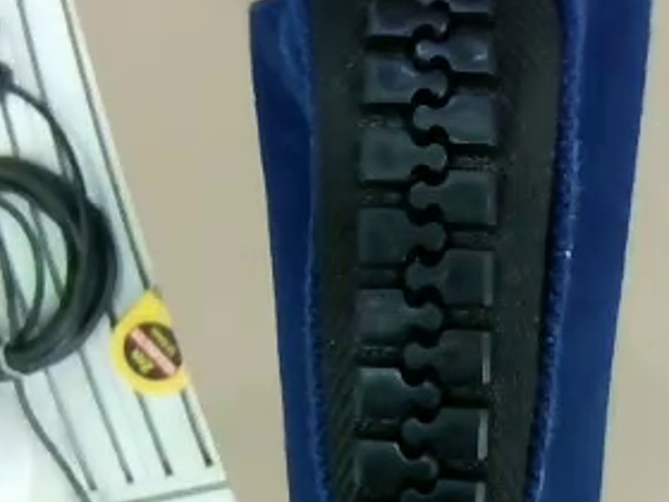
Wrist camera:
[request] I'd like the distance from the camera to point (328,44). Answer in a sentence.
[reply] It's 3 inches away.
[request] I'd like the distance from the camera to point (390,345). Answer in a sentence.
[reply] It's 3 inches away.
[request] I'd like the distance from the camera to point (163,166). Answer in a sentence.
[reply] It's 16 inches away.
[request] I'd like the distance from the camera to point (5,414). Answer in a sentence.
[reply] It's 22 inches away.
